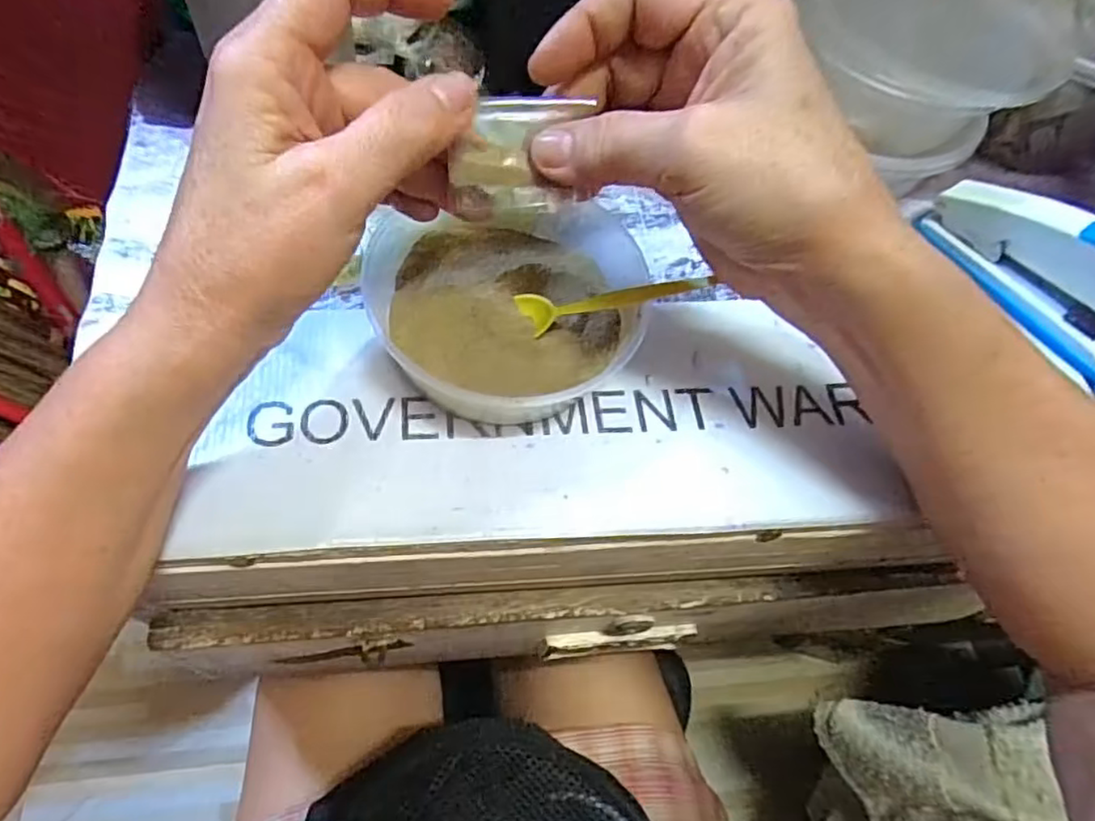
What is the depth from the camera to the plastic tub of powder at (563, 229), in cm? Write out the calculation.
Opposite edges: (365, 309), (648, 309)
True size parallel to the image plane ≈ 12.1 cm
Apparent size = 648 − 365 = 283 px
Focal length ≈ 650 px
Depth = focal length × true size ÷ apparent size = 650 × 12.1 ÷ 283 = 27.8 cm
